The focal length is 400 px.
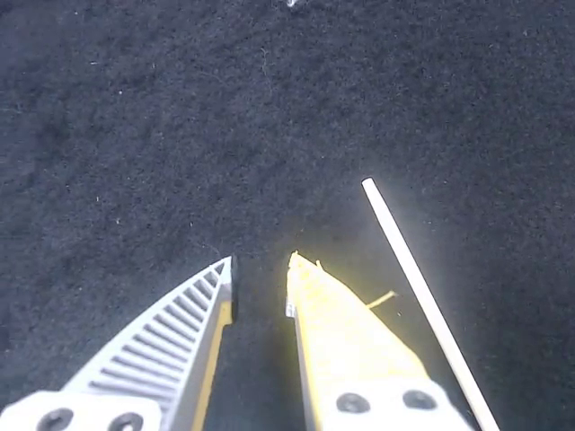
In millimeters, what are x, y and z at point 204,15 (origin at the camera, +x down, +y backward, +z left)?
(-98, -201, 41)

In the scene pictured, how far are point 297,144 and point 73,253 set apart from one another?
0.11 m

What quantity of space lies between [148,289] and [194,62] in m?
0.11

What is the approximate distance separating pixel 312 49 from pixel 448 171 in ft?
0.30

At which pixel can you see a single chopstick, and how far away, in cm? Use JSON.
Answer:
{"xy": [422, 297], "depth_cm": 17.8}

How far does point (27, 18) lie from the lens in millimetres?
190

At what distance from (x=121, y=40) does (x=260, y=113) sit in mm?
74

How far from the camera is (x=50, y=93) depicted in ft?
0.60

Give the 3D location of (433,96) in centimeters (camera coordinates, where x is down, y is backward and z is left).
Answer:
(-5.9, -20.5, -7.4)

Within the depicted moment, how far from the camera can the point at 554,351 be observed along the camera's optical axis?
178 millimetres

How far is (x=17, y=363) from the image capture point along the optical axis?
6.00 inches

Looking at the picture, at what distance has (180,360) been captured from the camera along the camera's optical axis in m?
0.09

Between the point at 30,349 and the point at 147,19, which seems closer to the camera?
the point at 30,349

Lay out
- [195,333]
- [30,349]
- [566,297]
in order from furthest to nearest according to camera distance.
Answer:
[566,297] > [30,349] > [195,333]

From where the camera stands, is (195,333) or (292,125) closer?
(195,333)

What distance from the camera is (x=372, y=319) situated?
10.6 centimetres

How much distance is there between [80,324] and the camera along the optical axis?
159 millimetres

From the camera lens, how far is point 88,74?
0.19m
